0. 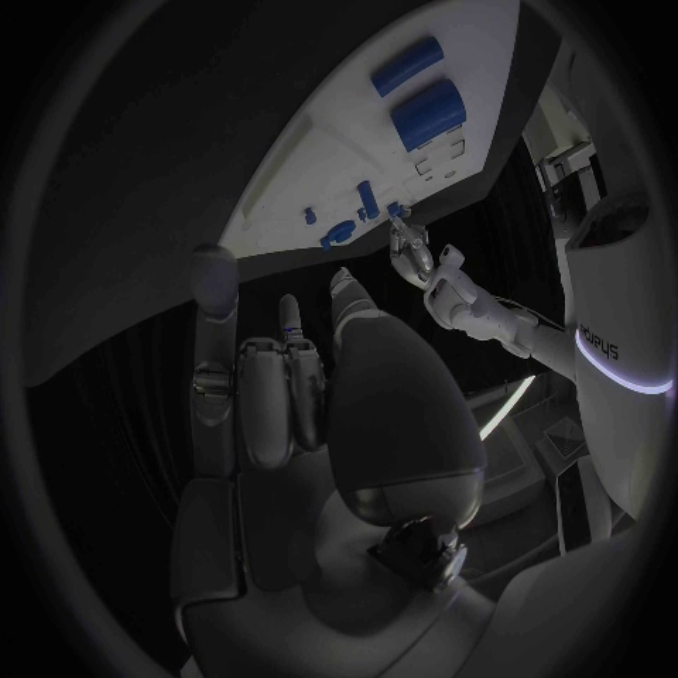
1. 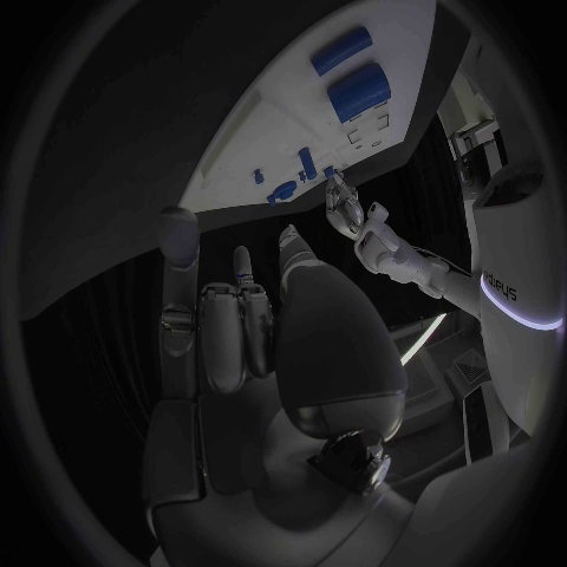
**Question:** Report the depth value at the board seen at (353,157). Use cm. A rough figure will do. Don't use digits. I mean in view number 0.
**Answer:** Fifteen centimetres

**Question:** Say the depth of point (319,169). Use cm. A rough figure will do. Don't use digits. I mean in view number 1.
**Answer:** Thirty-two centimetres

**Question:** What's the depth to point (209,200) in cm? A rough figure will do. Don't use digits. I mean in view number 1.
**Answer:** Twenty-five centimetres

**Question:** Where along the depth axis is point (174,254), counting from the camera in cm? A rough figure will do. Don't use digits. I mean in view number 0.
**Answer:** Seventeen centimetres

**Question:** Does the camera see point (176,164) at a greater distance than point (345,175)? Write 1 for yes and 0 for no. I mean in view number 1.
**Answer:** 0

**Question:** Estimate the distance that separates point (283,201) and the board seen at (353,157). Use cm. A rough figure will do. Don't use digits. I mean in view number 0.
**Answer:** Eight centimetres

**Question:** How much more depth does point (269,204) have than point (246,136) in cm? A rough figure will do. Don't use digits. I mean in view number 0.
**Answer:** Six centimetres

